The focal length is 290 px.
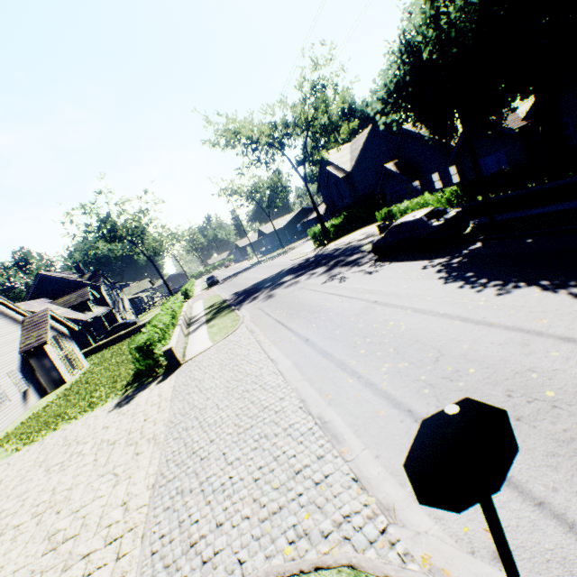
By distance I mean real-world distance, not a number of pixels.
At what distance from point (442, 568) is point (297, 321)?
8.77 m

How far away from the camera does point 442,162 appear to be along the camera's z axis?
26.1 m

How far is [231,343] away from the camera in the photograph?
40.1 ft

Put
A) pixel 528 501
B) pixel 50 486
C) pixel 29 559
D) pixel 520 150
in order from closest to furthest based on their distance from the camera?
pixel 528 501 → pixel 29 559 → pixel 50 486 → pixel 520 150

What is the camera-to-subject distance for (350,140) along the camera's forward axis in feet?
227

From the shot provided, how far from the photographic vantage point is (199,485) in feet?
16.3

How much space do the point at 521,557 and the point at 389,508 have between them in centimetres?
121

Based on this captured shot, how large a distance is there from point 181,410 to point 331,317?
215 inches

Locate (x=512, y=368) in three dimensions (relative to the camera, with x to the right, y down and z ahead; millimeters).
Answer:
(3495, 1245, 4500)

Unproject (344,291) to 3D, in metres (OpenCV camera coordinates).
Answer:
(2.41, 0.14, 12.34)

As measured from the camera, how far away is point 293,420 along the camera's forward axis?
5.56 metres

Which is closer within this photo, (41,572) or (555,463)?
(555,463)

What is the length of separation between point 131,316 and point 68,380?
2766cm

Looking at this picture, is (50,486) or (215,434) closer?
(215,434)

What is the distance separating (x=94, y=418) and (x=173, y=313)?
12.3m

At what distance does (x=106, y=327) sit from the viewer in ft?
125

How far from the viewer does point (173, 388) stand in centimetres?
1020

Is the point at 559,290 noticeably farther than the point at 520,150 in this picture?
No

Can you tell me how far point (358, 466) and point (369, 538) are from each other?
3.05 feet

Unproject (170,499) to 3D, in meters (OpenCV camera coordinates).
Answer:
(-2.03, 3.65, 4.98)

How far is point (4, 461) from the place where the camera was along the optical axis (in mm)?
10570

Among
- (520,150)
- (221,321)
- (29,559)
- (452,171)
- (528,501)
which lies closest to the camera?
(528,501)

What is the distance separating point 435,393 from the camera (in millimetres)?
4684
